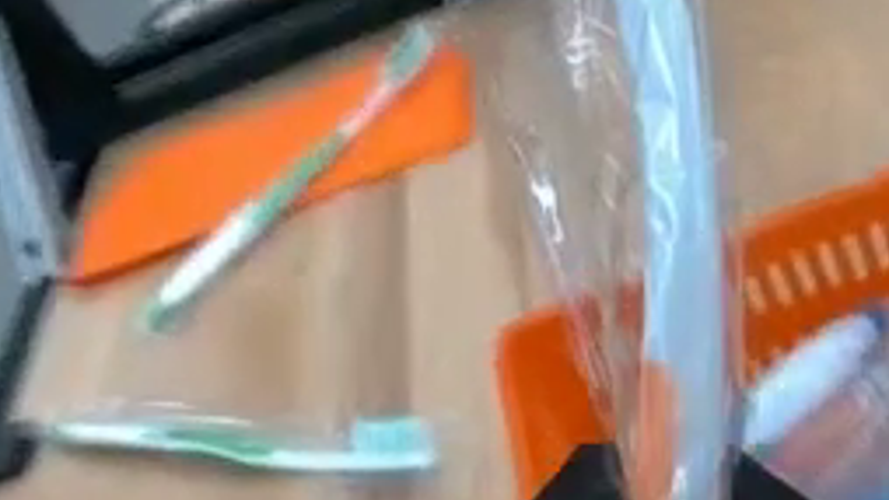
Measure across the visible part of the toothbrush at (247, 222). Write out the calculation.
True span ≈ 19.0 cm
Opposite edges: (146, 328), (431, 34)
Span in the image = √((431 − 146)² + (328 − 34)²) = 409 px
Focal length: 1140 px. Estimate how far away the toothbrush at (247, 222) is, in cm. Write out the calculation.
Distance from the camera = focal length × true span ÷ span in the image = 1140 × 19.0 ÷ 409 = 53.0 cm
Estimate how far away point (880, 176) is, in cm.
28.9
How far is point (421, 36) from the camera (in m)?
0.536
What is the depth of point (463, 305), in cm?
40.7
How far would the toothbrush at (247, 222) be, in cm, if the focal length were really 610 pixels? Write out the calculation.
Distance from the camera = focal length × true span ÷ span in the image = 610 × 19.0 ÷ 409 = 28.3 cm
